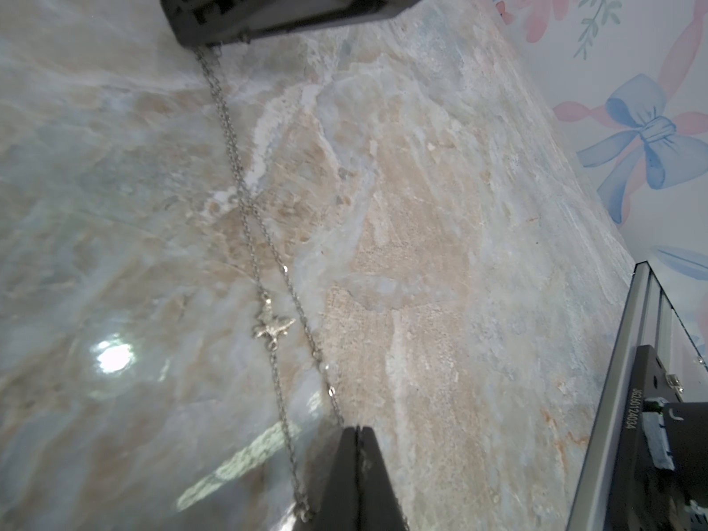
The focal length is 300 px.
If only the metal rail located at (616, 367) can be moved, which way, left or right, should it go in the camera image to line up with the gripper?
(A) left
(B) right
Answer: A
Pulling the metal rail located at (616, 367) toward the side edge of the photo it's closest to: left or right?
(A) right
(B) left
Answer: A
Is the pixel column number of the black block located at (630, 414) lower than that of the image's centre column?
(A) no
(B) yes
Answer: A
